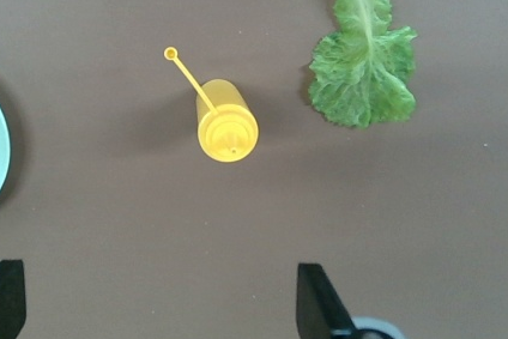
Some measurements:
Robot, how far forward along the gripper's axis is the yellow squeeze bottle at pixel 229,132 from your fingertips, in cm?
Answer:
19.4 cm along the approach axis.
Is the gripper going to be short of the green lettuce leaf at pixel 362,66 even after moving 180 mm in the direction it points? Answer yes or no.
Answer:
yes
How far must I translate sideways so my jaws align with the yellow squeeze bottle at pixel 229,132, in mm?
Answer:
Approximately 38 mm to the right.
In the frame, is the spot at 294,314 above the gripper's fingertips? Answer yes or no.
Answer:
No.
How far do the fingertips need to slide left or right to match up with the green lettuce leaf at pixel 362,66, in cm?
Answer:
Estimate: 18.6 cm to the right.
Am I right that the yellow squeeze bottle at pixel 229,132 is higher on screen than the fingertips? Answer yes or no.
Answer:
Yes.
